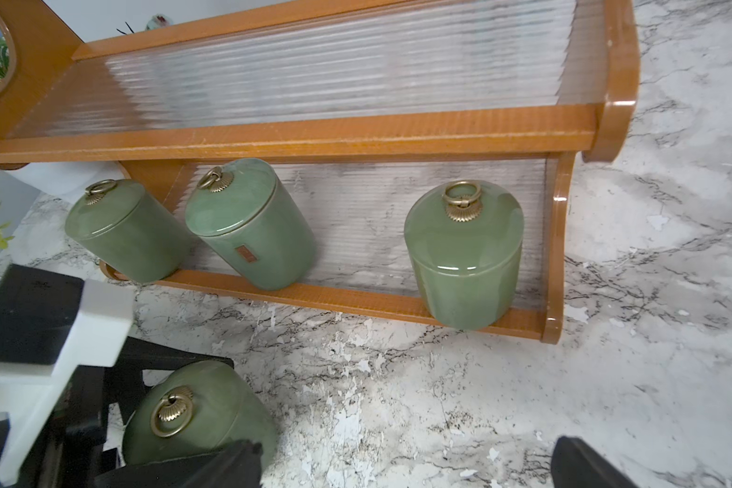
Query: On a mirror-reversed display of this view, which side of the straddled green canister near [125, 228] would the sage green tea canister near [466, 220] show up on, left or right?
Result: left
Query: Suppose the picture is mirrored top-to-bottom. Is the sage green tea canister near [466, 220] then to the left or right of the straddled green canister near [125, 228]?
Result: right
